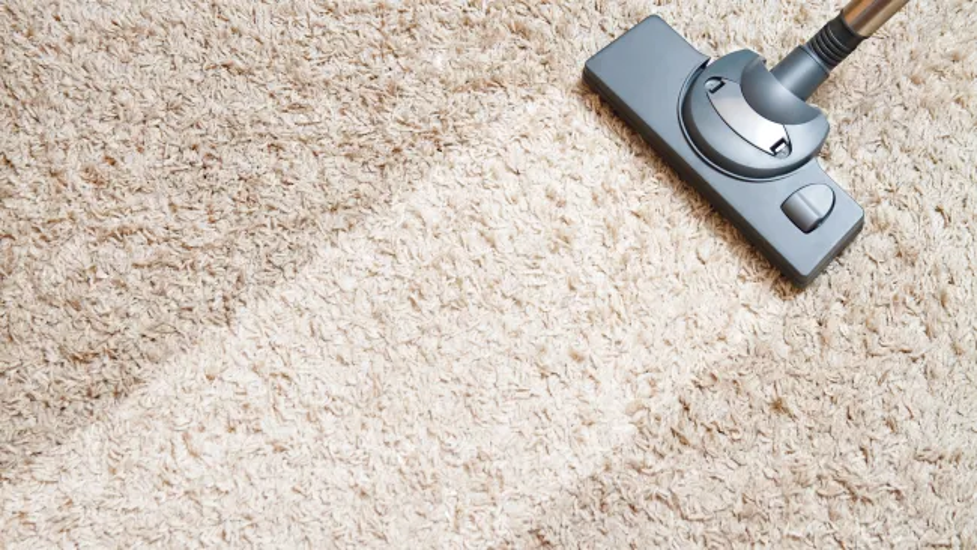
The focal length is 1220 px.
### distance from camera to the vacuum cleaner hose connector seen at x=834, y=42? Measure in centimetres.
109 centimetres

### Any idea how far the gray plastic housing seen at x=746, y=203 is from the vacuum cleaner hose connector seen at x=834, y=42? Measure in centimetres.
16 centimetres

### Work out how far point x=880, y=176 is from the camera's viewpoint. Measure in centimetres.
116 centimetres

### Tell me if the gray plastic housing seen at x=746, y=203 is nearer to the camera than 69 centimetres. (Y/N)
N

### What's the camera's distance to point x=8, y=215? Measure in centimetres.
116 centimetres

